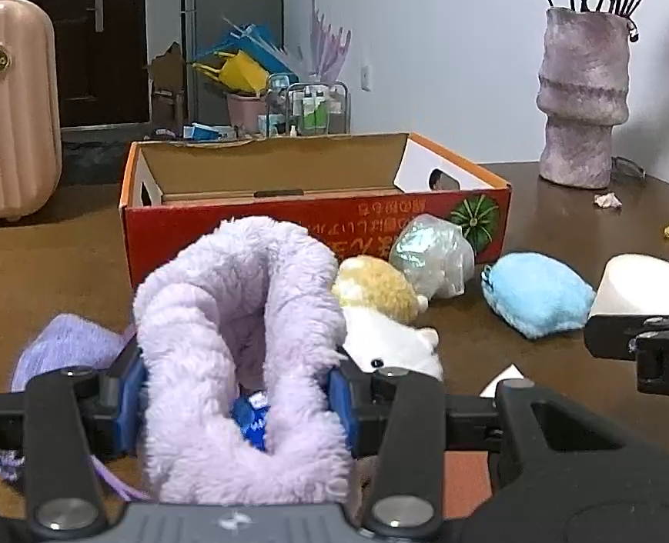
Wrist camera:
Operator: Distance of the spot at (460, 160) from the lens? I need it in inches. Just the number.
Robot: 22.2
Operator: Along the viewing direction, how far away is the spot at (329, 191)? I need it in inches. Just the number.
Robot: 26.3
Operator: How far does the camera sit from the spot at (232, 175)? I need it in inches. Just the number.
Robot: 24.8
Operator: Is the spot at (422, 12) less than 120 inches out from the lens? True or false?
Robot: True.
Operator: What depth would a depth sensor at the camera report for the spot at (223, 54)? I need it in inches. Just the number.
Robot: 106.0
